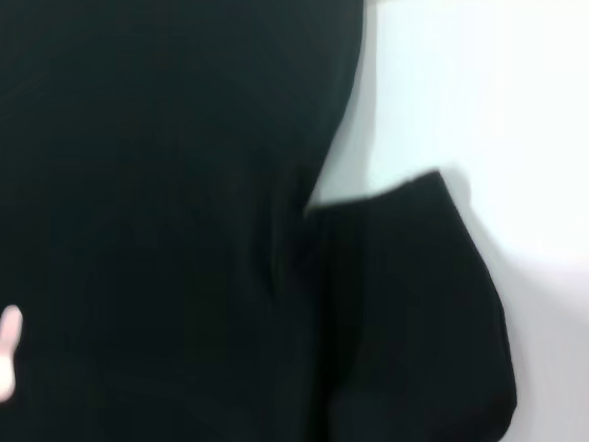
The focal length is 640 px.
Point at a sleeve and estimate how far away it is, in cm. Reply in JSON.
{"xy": [418, 370], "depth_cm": 24.7}
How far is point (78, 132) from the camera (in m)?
0.38
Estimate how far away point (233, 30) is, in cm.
35.7
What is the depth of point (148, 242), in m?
0.32
